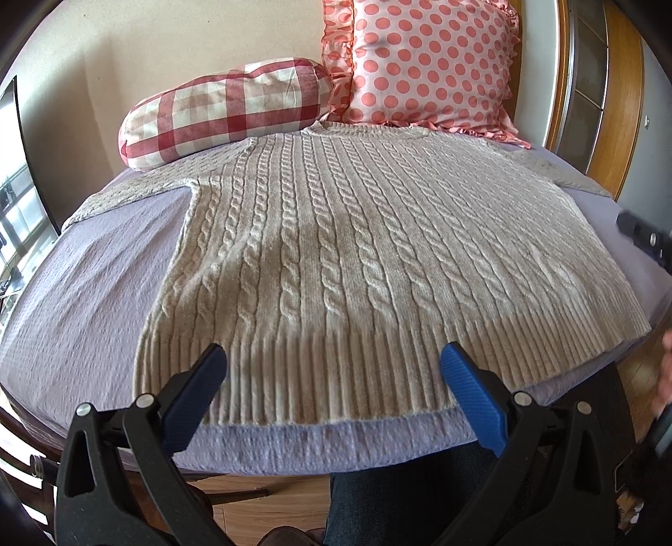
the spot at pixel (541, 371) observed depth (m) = 0.101
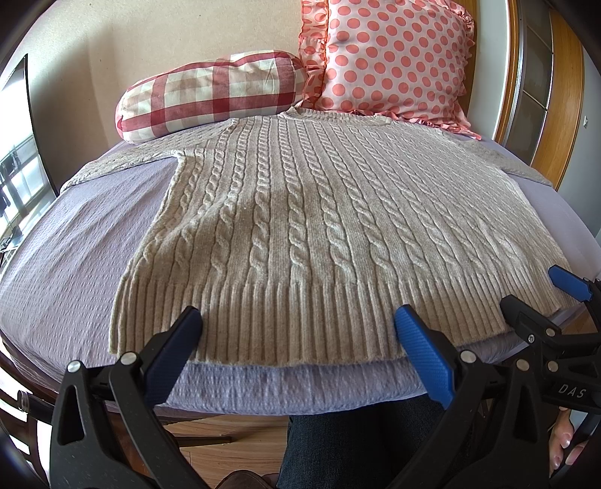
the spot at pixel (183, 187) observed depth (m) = 0.205
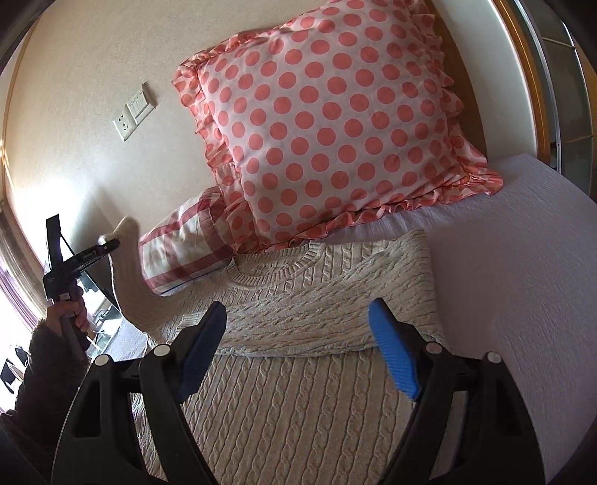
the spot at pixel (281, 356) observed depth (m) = 0.232
